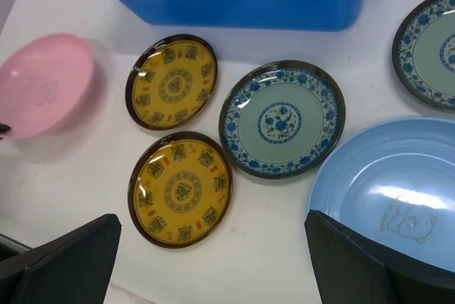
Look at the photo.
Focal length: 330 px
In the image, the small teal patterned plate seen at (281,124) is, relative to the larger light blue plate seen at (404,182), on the left.
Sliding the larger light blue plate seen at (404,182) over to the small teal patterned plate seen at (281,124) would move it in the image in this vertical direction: up.
